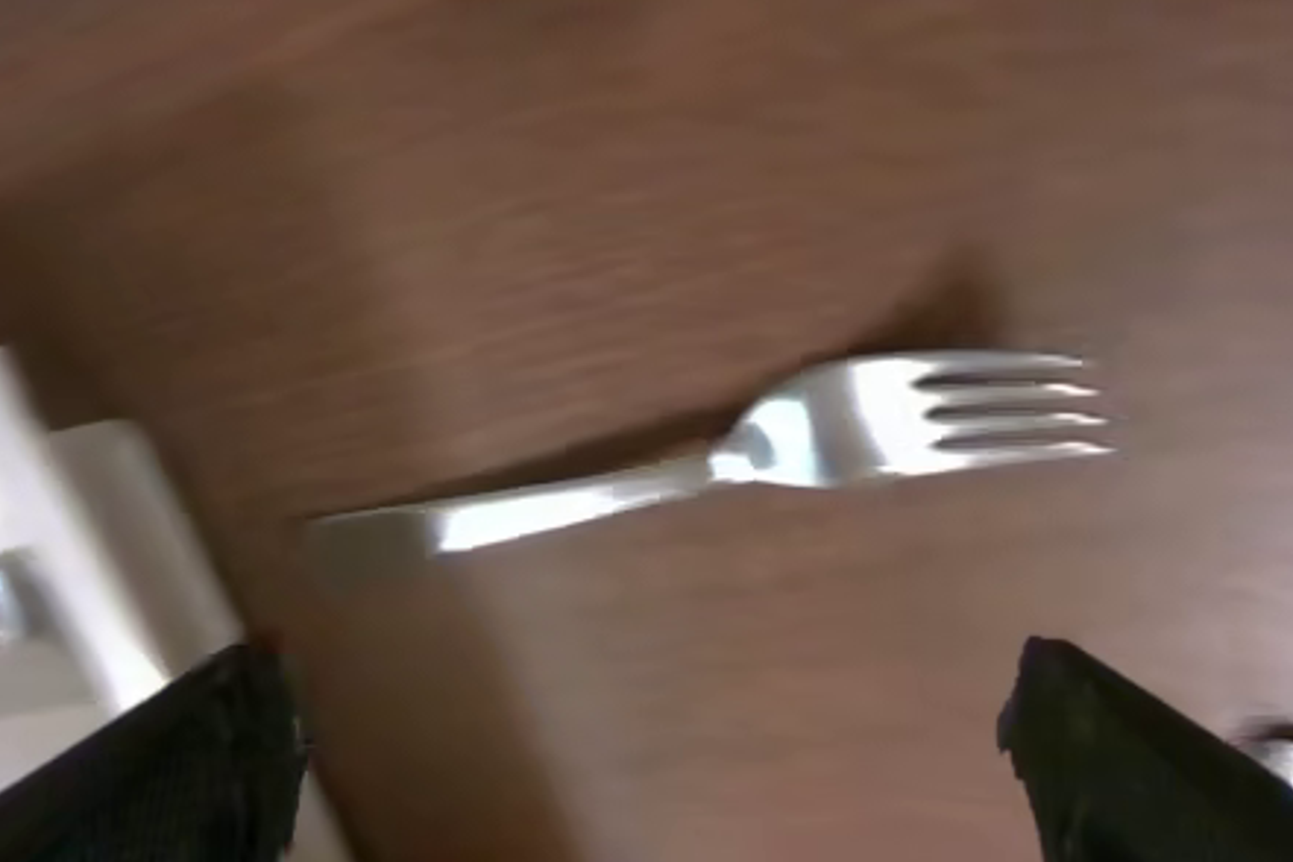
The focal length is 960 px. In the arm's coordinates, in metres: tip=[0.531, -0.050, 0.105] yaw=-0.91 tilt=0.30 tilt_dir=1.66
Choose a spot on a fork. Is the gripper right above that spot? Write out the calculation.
Fork: at (925, 411)
Spot straight below the gripper: (789, 368)
Error right in the picture ≈ 0.028 m
Error up in the picture ≈ -0.006 m
Picture right, in the arm's axes = (cos(yaw), sin(yaw)) = (cos(-0.91), sin(-0.91)) = (0.614, -0.790)
Picture up, in the arm's axes = (-sin(yaw), cos(yaw)) = (0.790, 0.614)
Move = error right × picture right + error up × picture up = 0.028 × (0.614, -0.790) + (-0.006) × (0.790, 0.614) = (0.012, -0.026) m
Target = tip + move = (0.531, -0.050) + (0.012, -0.026) = (0.543, -0.076) m
Distance to move = √(0.012² + (-0.026)²) = 0.029 m
Lined up (within 0.02 m)? 0.029 ≥ 0.02, so no
